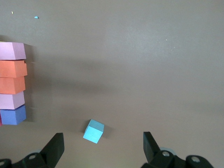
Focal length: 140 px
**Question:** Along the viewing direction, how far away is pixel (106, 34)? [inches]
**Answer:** ~19.5 inches

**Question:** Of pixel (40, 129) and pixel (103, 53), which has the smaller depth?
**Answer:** Pixel (103, 53)

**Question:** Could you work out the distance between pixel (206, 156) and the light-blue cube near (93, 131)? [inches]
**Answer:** ~20.8 inches

